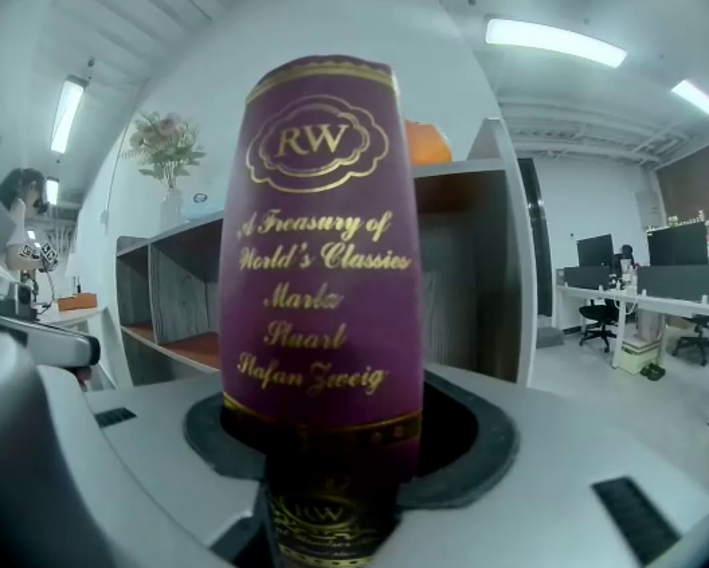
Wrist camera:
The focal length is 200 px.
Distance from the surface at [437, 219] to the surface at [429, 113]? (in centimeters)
19.4 cm

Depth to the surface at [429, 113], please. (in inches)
10.3 in

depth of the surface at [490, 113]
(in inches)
9.1 in

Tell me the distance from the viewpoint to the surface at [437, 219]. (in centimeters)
27.4 cm

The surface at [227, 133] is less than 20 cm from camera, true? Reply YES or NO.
NO

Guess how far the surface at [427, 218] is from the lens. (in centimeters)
27.6 cm

